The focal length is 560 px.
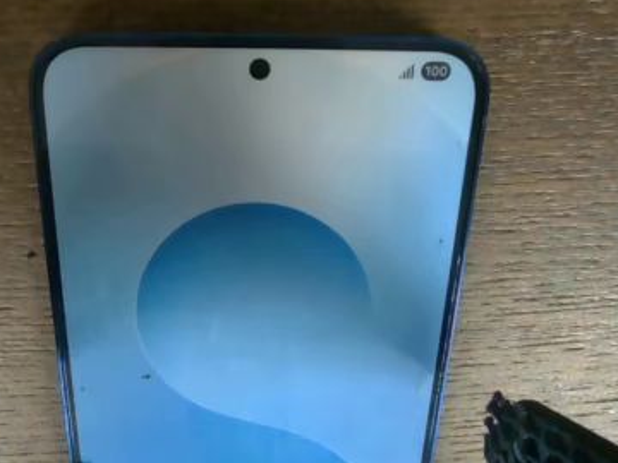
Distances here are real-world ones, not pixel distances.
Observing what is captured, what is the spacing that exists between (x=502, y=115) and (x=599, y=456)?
0.194ft

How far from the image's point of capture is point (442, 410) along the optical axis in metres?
0.127

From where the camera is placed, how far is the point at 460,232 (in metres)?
0.103

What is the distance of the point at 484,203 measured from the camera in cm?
11.2

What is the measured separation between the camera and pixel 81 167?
0.297 feet

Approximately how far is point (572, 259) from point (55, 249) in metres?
0.100

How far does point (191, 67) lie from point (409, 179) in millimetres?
41

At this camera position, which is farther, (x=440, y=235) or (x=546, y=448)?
(x=440, y=235)

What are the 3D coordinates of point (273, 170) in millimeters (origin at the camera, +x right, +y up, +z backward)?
(-6, 10, -95)

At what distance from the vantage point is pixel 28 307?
0.108m

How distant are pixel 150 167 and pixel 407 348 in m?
0.059

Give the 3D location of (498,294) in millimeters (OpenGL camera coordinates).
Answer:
(38, -13, -119)

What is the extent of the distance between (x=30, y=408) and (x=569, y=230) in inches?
4.65

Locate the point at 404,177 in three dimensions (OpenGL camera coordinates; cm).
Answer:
(1.6, 0.9, -9.8)

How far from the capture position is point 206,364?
106 mm

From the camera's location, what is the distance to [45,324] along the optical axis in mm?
110

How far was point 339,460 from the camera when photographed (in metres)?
0.118

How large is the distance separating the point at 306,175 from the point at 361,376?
1.65 inches

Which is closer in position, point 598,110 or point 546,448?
point 546,448

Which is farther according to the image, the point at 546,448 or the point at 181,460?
the point at 181,460

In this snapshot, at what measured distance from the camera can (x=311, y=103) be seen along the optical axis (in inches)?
3.62
